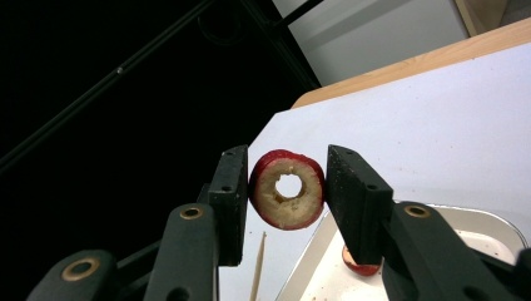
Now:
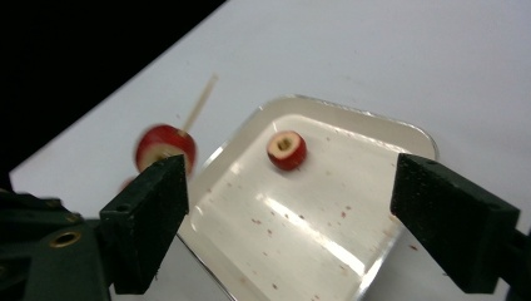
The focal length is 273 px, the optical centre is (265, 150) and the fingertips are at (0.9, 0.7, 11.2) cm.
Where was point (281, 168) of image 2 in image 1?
[360, 274]
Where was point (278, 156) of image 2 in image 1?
[354, 264]
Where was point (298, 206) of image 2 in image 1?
out of view
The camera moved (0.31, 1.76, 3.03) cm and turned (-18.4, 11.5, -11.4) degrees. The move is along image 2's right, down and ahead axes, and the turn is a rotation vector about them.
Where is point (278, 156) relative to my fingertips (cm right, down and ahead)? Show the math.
In image 1: (354, 264)
Lens distortion: small
Without the rotation = (354, 264) rotated by (18.4, -11.5, 11.4) degrees = (279, 177)
Parallax in y = 177 − 156 = 21 px
Pixels from centre = 177 − 150 = 27 px
Depth = (focal length × move down − pixels from centre × move ahead) / parallax = (273 × 1.76 − 27 × 3.03) / 21 = (480.48 − 81.81) / 21 = 398.67 / 21 = 19.0 cm
Right of the camera = (x − centre x) × depth / focal length = (278 − 265) × 19.0 / 273 = 0.9 cm
Down from the camera = (y − centre y) × depth / focal length = (156 − 150) × 19.0 / 273 = 0.4 cm
From the fingertips = (right, down, depth) − fingertips = (0.9, 0.4, 19.0) − (0.9, 0.7, 11.2) = (0.0, -0.3, 7.8) cm
Would the fingertips close on that exact spot? no
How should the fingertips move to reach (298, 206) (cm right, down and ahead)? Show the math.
In image 1: out of view, so can't triangulate
Estimated depth ≈ 18.7 cm
Right of the camera = (x − centre x) × depth / focal length = (298 − 265) × 18.7 / 273 = 2.3 cm
Down from the camera = (y − centre y) × depth / focal length = (206 − 150) × 18.7 / 273 = 3.8 cm
From the fingertips = (right, down, depth) − fingertips = (2.3, 3.8, 18.7) − (0.9, 0.7, 11.2) = (1.4, 3.1, 7.5) cm
Would the fingertips close on that exact spot? no
